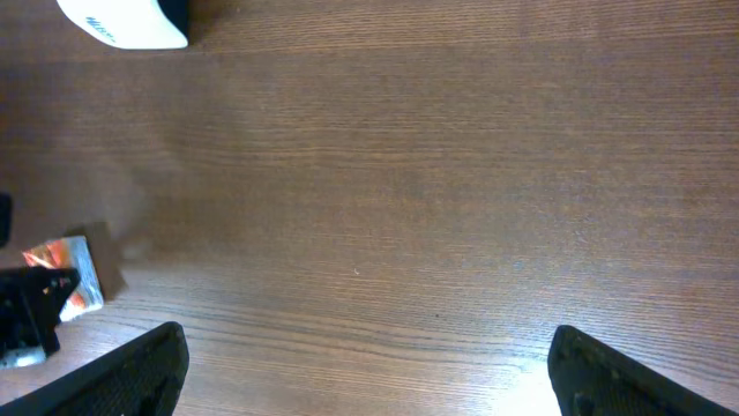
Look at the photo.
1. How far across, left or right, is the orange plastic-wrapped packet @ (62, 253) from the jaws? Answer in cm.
For the fingers to line up with the orange plastic-wrapped packet @ (62, 253), the hand should shift 30 cm left.
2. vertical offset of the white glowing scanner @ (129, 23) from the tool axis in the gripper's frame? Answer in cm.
The TCP, moving up or down in the gripper frame to center on the white glowing scanner @ (129, 23), needs to go 8 cm up.
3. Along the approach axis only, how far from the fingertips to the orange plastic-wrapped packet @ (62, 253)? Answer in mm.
In the gripper's forward direction, the gap from the tips to the orange plastic-wrapped packet @ (62, 253) measures 235 mm.
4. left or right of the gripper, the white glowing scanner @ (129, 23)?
The lateral correction needed for the white glowing scanner @ (129, 23) is to the left.
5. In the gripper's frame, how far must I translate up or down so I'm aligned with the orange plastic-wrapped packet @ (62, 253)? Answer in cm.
For the arm to point straight at the orange plastic-wrapped packet @ (62, 253), its up/down shift in gripper coordinates is 12 cm down.
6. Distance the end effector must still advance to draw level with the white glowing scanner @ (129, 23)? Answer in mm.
The forward distance from the fingertips along the gripper's pointing direction to the white glowing scanner @ (129, 23) is 272 mm.
